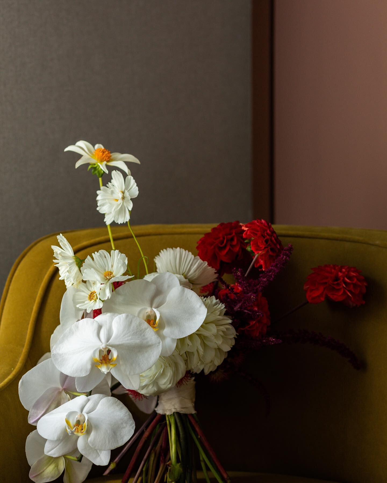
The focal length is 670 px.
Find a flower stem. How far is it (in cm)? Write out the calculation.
Pixel: (108, 225)
Endpoints: (99, 177), (113, 248)
Apparent size = √((113 − 99)² + (248 − 177)²) = 72 px
Actual size ≈ 7.4 cm
Distance from the camera = focal length × actual size / apparent size = 670 × 7.4 / 72 = 68.9 cm
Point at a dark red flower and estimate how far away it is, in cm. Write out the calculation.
Pixel: (336, 285)
Endpoints: (305, 283), (365, 287)
Apparent size = √((365 − 305)² + (287 − 283)²) = 60 px
Actual size ≈ 6.7 cm
Distance from the camera = focal length × actual size / apparent size = 670 × 6.7 / 60 = 74.8 cm
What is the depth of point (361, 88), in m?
0.989
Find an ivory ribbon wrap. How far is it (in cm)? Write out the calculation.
Pixel: (178, 400)
Endpoints: (155, 410), (194, 391)
Apparent size = √((194 − 155)² + (410 − 391)²) = 43 px
Actual size ≈ 4.4 cm
Distance from the camera = focal length × actual size / apparent size = 670 × 4.4 / 43 = 68.6 cm
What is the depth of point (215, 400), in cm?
84.1
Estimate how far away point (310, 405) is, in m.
0.814
